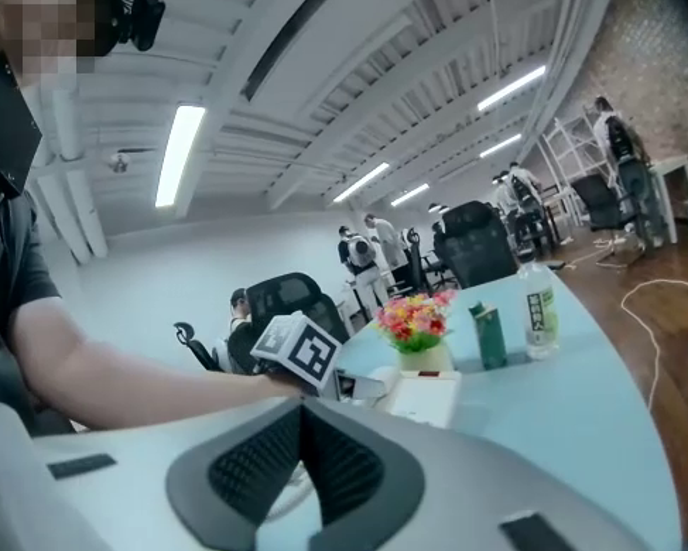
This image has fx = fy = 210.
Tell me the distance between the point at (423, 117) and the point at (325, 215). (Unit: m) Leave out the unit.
2.68
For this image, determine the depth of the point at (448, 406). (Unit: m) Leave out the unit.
0.26
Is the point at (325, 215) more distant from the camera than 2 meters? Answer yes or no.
yes
